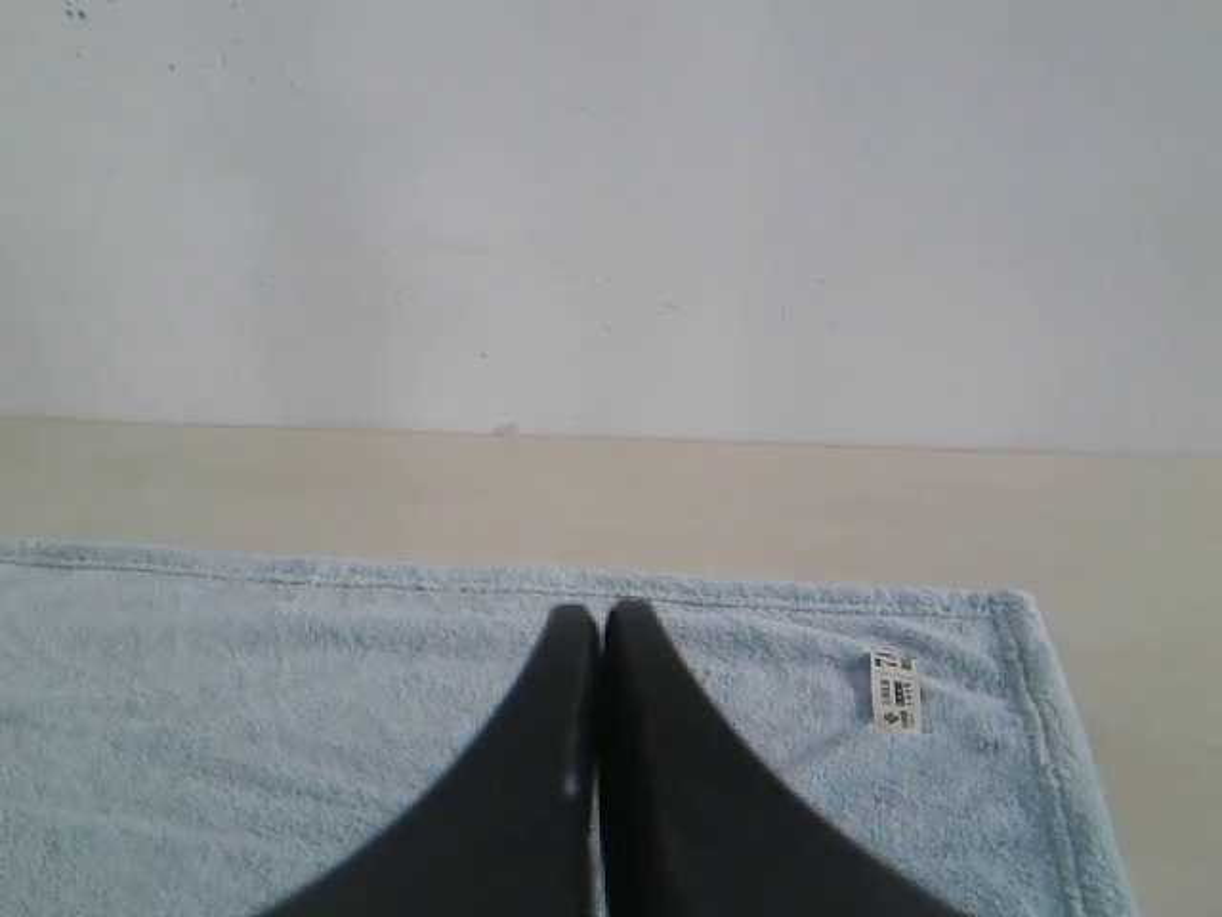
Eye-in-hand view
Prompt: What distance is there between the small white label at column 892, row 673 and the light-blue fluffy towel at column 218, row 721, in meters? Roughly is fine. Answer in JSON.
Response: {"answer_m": 0.31}

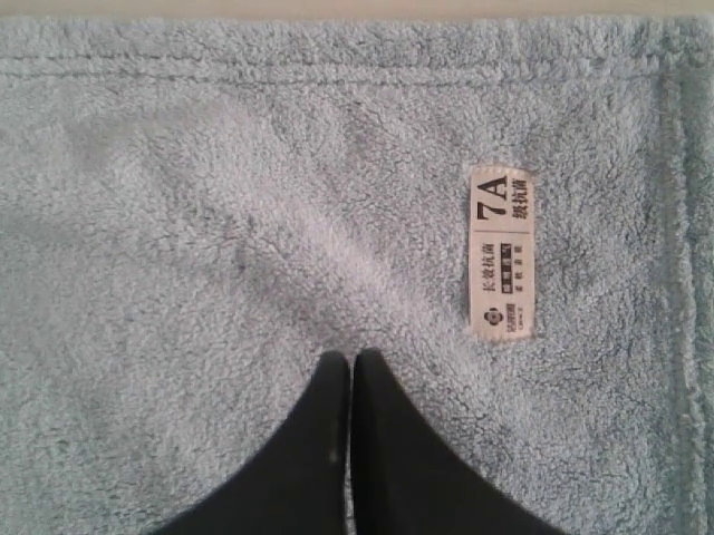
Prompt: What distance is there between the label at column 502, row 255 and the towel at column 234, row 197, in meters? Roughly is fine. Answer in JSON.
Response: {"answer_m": 0.09}

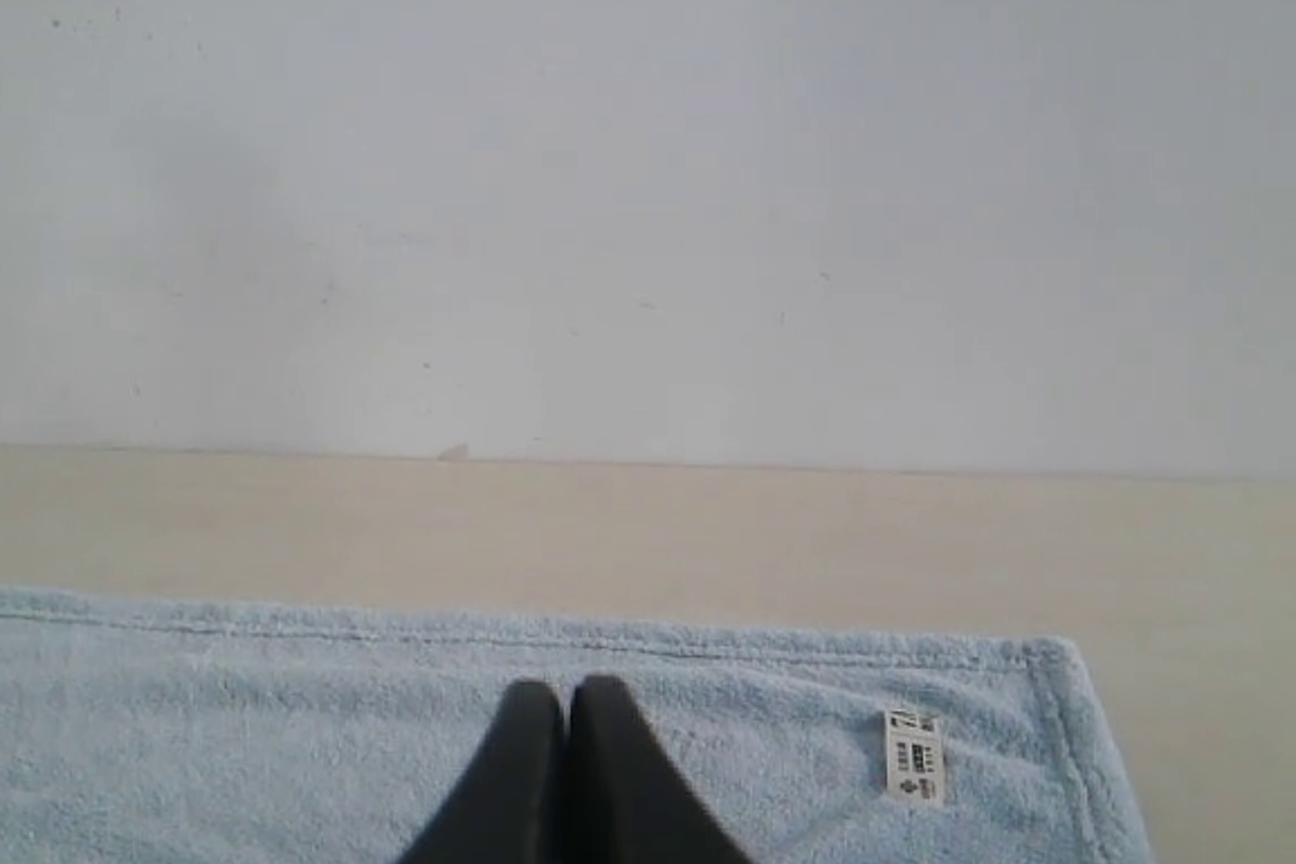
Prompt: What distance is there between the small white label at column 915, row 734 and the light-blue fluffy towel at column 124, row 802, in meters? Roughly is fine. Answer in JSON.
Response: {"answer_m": 0.30}

